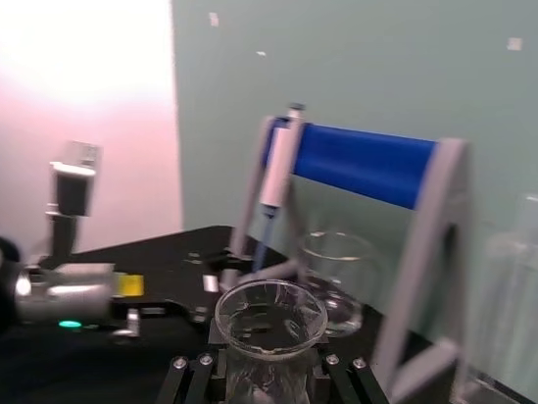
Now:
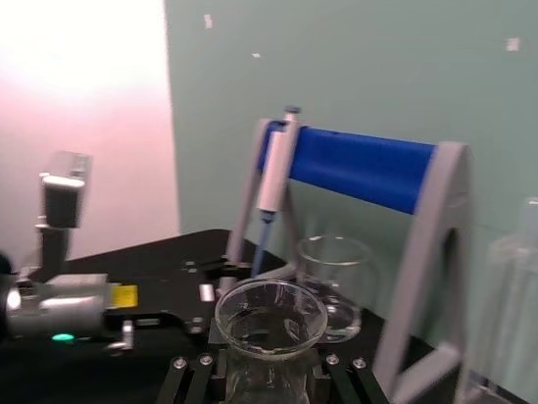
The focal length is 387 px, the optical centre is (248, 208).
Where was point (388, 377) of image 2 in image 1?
[387, 369]
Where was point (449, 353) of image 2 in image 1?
[447, 348]
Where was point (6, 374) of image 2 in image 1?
[13, 361]
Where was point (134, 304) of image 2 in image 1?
[140, 293]
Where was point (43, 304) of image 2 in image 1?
[51, 291]
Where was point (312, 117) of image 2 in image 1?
[315, 114]
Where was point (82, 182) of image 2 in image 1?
[93, 171]
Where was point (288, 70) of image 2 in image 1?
[293, 67]
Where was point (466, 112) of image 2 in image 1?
[468, 110]
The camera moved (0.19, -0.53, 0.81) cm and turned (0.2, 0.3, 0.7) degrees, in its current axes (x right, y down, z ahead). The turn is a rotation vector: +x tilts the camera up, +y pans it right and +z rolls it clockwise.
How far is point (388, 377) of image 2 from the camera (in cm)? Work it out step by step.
In image 1: (387, 369)
Lens distortion: small
Without the rotation = (387, 369) rotated by (-0.2, -0.3, -0.7) degrees = (387, 369)
Disparity in y = 369 - 377 = -8 px, too small to triangulate
Depth by eye ≈ 37.2 cm
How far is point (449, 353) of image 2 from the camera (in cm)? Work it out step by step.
In image 1: (447, 348)
Lens distortion: small
Without the rotation = (447, 348) rotated by (-0.2, -0.3, -0.7) degrees = (446, 347)
Disparity in y = 347 - 353 = -6 px, too small to triangulate
Depth by eye ≈ 45.4 cm
